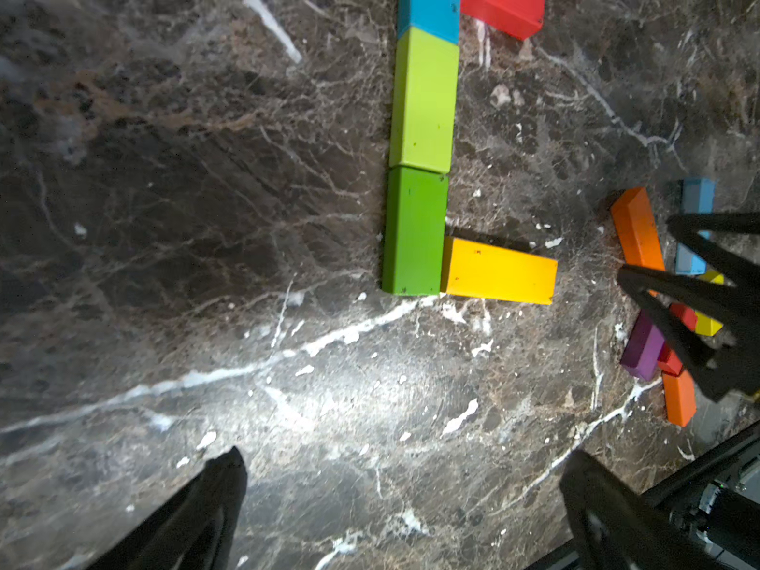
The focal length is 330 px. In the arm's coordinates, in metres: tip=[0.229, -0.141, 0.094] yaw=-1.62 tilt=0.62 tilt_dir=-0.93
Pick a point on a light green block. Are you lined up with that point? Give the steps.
Light green block: pixel (426, 55)
Going straight down, the gripper lands at: (320, 373)
Gap right in the image ≈ 0.052 m
Gap up in the image ≈ 0.150 m
Image right, in the arm's axes = (cos(yaw), sin(yaw)) = (cos(-1.62), sin(-1.62)) = (-0.049, -0.999)
Image up, in the arm's axes = (-sin(yaw), cos(yaw)) = (0.999, -0.049)
Move = gap right * image right + gap up * image up = 0.052 * (-0.049, -0.999) + 0.150 * (0.999, -0.049) = (0.147, -0.059) m
New position = tip + move = (0.229, -0.141) + (0.147, -0.059) = (0.376, -0.200) m
Length of the move = sqrt(0.147^2 + (-0.059)^2) = 0.158 m
Lined up (within 0.02 m)? 0.158 >= 0.02, so no
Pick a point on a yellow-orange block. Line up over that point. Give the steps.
Yellow-orange block: pixel (490, 272)
Going straight down, the gripper lands at: (320, 373)
Gap right in the image ≈ 0.098 m
Gap up in the image ≈ 0.047 m
Image right, in the arm's axes = (cos(yaw), sin(yaw)) = (cos(-1.62), sin(-1.62)) = (-0.049, -0.999)
Image up, in the arm's axes = (-sin(yaw), cos(yaw)) = (0.999, -0.049)
Move = gap right * image right + gap up * image up = 0.098 * (-0.049, -0.999) + 0.047 * (0.999, -0.049) = (0.042, -0.100) m
New position = tip + move = (0.229, -0.141) + (0.042, -0.100) = (0.271, -0.241) m
Length of the move = sqrt(0.042^2 + (-0.100)^2) = 0.108 m
Lined up before the move (within 0.02 m)? 0.108 >= 0.02, so no
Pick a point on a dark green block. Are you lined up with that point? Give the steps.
Dark green block: pixel (416, 198)
Going straight down, the gripper lands at: (320, 373)
Gap right in the image ≈ 0.047 m
Gap up in the image ≈ 0.083 m
Image right, in the arm's axes = (cos(yaw), sin(yaw)) = (cos(-1.62), sin(-1.62)) = (-0.049, -0.999)
Image up, in the arm's axes = (-sin(yaw), cos(yaw)) = (0.999, -0.049)
Move = gap right * image right + gap up * image up = 0.047 * (-0.049, -0.999) + 0.083 * (0.999, -0.049) = (0.081, -0.051) m
New position = tip + move = (0.229, -0.141) + (0.081, -0.051) = (0.310, -0.192) m
Length of the move = sqrt(0.081^2 + (-0.051)^2) = 0.096 m
Lined up (within 0.02 m)? 0.096 >= 0.02, so no
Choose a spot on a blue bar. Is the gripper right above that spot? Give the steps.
Blue bar: pixel (700, 186)
Going straight down, the gripper lands at: (320, 373)
Gap right in the image ≈ 0.359 m
Gap up in the image ≈ 0.115 m
Image right, in the arm's axes = (cos(yaw), sin(yaw)) = (cos(-1.62), sin(-1.62)) = (-0.049, -0.999)
Image up, in the arm's axes = (-sin(yaw), cos(yaw)) = (0.999, -0.049)
Move = gap right * image right + gap up * image up = 0.359 * (-0.049, -0.999) + 0.115 * (0.999, -0.049) = (0.097, -0.364) m
New position = tip + move = (0.229, -0.141) + (0.097, -0.364) = (0.326, -0.505) m
Length of the move = sqrt(0.097^2 + (-0.364)^2) = 0.377 m
Lined up (within 0.02 m)? 0.377 >= 0.02, so no
